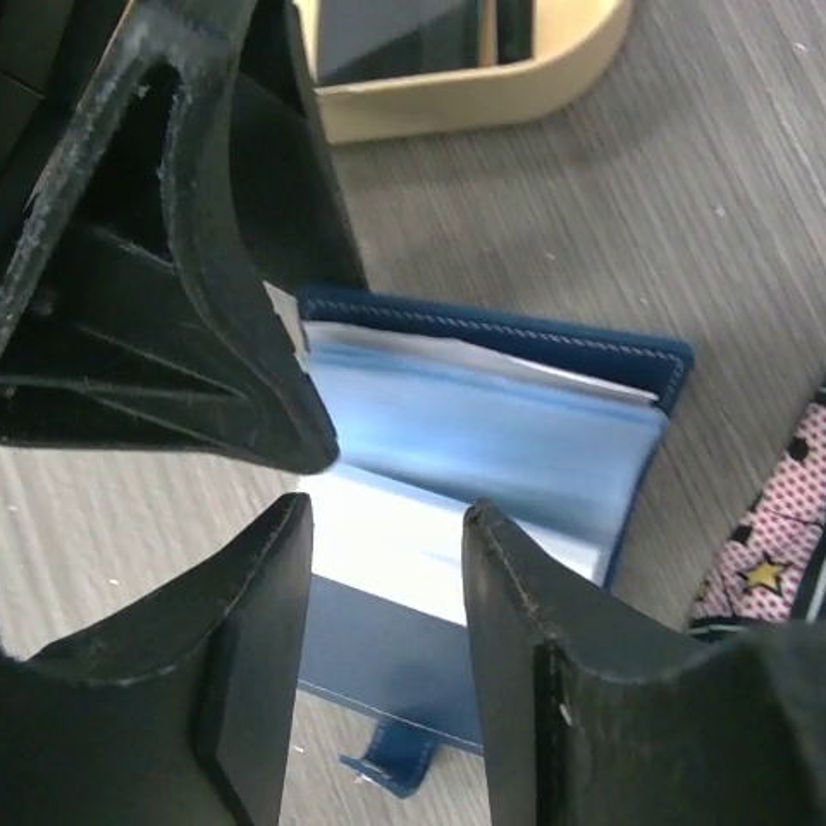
Should the robot move its gripper left or right to line up with the tan tray seen at [449, 102]? Answer: right
After a forward step of 300 millimetres, would the gripper's fingertips sit beyond the tan tray seen at [449, 102]? True or false? Answer: true
